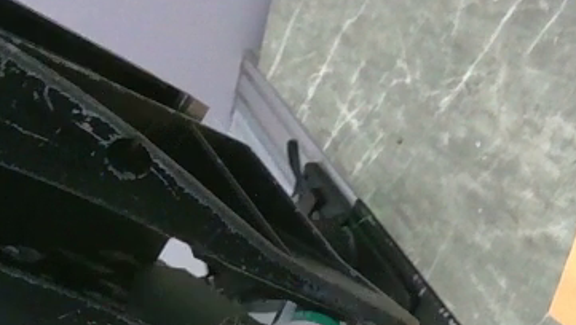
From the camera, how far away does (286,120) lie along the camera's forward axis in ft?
2.366

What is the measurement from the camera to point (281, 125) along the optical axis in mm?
731

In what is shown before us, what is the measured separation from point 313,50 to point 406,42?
0.149m

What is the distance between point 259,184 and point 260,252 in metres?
0.044

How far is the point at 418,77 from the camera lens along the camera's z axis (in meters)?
0.524

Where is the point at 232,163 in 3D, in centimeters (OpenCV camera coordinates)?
(-1.5, 0.1, 19.7)

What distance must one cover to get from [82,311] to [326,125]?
0.515m

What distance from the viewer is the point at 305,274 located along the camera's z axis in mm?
160

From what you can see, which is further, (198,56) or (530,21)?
(198,56)

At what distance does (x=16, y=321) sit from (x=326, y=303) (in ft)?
0.223

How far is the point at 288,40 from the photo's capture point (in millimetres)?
721

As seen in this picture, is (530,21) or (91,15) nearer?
(530,21)

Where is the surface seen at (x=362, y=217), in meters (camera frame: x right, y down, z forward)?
(0.065, 0.048, 0.589)

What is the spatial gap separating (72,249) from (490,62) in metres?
0.349

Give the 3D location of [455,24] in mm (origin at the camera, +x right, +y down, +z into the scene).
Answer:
(117, -95, 487)

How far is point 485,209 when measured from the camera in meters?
0.459

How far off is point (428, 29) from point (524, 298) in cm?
20.8

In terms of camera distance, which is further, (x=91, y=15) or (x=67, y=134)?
(x=91, y=15)

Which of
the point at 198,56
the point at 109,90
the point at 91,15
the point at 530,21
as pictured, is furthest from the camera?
the point at 198,56

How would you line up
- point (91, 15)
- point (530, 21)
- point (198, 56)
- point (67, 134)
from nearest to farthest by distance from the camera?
point (67, 134)
point (530, 21)
point (91, 15)
point (198, 56)

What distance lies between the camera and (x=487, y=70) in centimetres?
45.8

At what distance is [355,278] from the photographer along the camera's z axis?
18.0 cm

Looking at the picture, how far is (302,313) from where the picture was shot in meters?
0.162
